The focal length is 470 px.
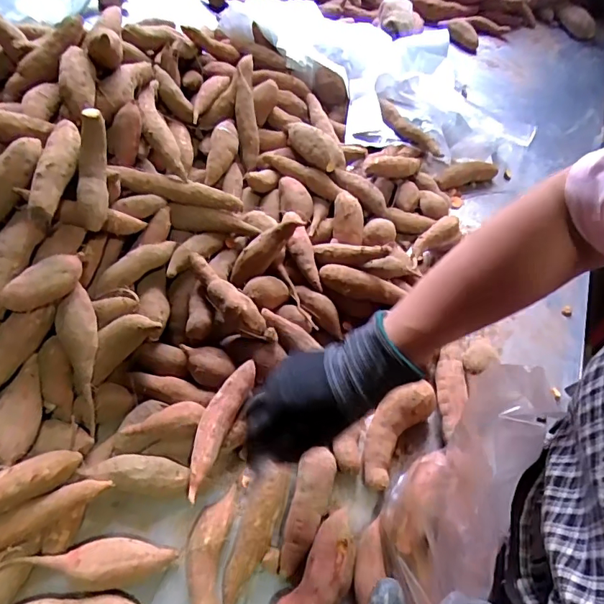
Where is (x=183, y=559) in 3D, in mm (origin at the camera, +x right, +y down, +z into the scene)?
(-111, 241, 443)

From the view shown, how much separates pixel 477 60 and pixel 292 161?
21.61 inches

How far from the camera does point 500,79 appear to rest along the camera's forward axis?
37.23 inches

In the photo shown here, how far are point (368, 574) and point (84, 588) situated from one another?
25.1cm

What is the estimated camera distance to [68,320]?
456 millimetres

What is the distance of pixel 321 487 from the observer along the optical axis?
46.5 cm

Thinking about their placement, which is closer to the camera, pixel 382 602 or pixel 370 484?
pixel 382 602

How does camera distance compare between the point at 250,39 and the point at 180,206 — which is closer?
the point at 180,206

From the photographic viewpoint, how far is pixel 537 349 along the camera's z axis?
1.976 ft

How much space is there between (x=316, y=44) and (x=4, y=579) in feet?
2.674

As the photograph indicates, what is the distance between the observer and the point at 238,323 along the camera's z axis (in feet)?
1.702

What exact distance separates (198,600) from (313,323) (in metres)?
0.303

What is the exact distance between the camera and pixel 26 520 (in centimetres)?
41.7

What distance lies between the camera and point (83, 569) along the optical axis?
0.412m

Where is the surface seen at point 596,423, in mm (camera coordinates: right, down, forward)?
(170, 71, 275)

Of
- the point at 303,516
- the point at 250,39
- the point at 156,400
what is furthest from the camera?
the point at 250,39

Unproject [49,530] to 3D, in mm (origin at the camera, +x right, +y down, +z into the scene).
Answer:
(-232, 210, 436)

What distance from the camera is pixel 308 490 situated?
0.461 meters

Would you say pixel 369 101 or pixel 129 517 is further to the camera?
pixel 369 101

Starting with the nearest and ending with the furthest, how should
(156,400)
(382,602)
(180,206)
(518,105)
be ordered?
(382,602) < (156,400) < (180,206) < (518,105)

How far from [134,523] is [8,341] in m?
0.214

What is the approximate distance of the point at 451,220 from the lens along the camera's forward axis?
27.40 inches

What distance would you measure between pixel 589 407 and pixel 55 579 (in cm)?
46.5
